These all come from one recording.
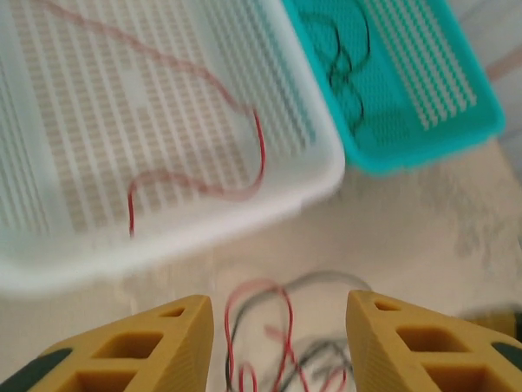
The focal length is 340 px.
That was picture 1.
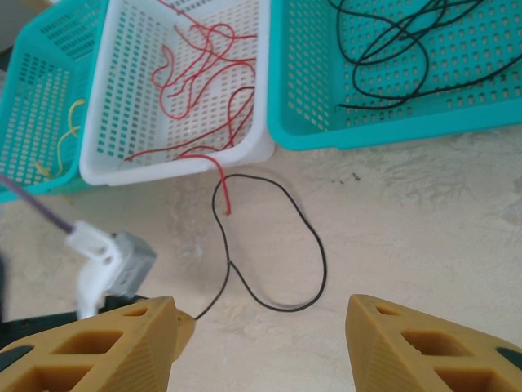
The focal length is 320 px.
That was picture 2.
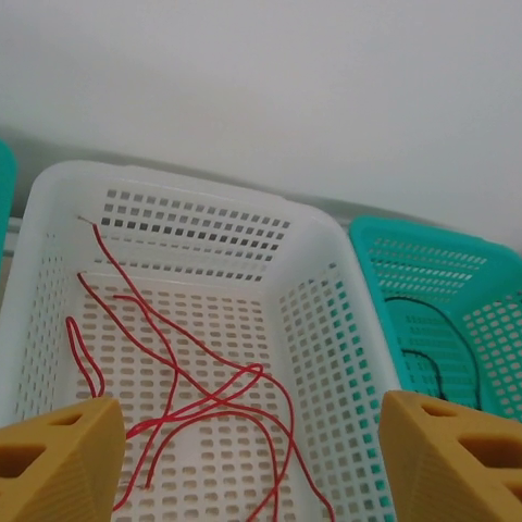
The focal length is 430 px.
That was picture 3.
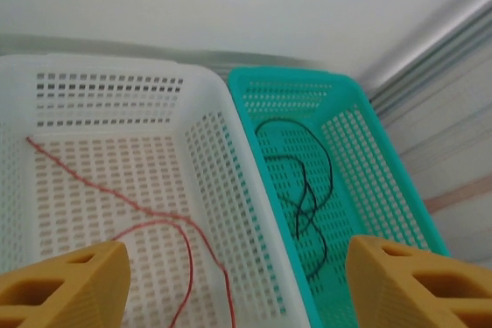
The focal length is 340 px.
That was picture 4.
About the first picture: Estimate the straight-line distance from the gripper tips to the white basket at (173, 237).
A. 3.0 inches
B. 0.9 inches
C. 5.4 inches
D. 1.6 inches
C. 5.4 inches
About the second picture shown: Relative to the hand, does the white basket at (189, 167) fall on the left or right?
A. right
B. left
B. left
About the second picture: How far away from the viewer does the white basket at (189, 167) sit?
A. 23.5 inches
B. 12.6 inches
B. 12.6 inches
